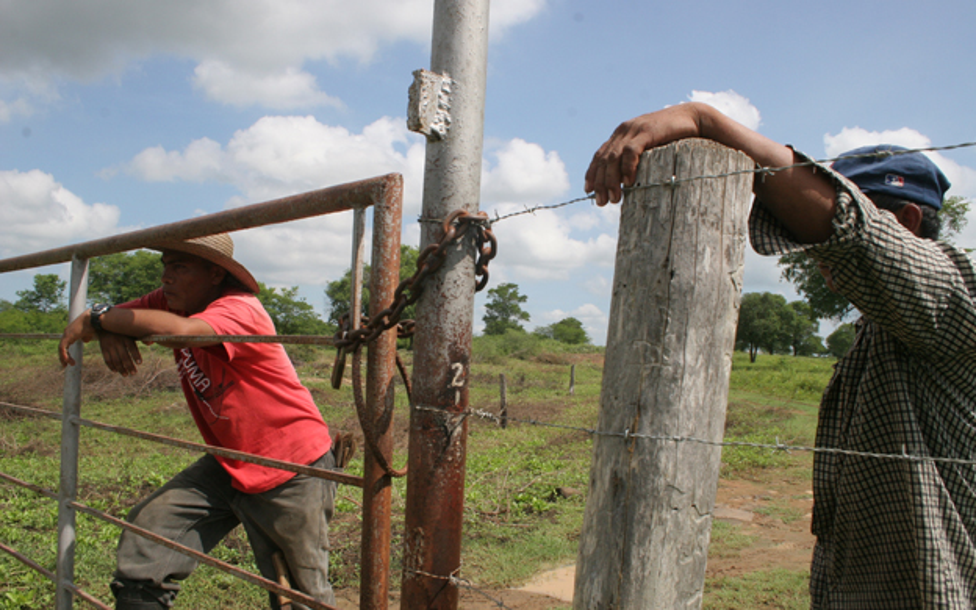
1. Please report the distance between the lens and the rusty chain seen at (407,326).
Close to 145 centimetres.
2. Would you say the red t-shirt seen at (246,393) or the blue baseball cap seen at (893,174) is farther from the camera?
Farther: the red t-shirt
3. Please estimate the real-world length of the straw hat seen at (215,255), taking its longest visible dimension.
31 centimetres or so.
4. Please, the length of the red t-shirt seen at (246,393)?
I'd put the red t-shirt seen at (246,393) at 67 centimetres.
